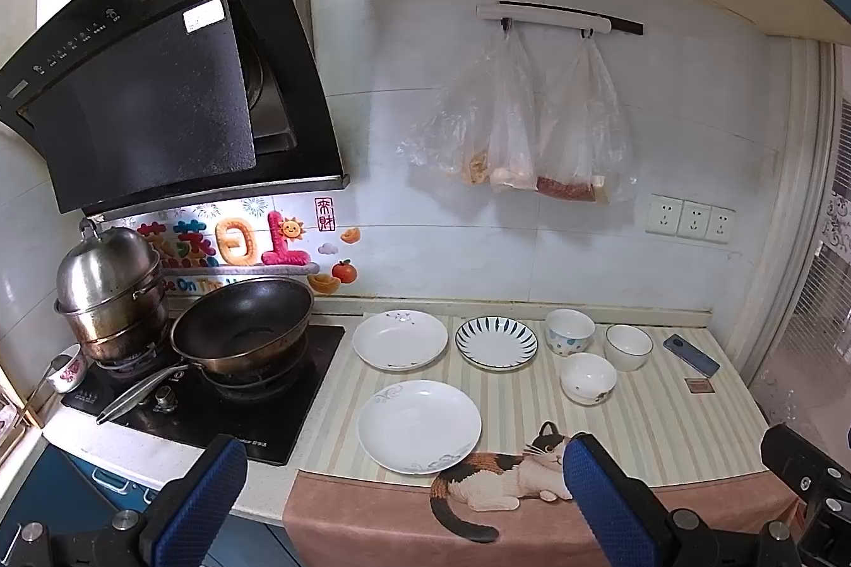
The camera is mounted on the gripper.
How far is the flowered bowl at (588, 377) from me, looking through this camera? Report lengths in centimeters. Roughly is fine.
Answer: 69 centimeters or so.
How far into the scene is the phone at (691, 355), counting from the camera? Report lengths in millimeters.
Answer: 733 millimeters from the camera.
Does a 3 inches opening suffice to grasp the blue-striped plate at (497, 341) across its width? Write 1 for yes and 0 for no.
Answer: 0
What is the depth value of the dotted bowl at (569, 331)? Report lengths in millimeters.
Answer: Roughly 794 millimeters.
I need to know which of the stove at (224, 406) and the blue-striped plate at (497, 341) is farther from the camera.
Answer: I think the blue-striped plate.
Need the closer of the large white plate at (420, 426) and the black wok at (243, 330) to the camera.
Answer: The large white plate sits closer.
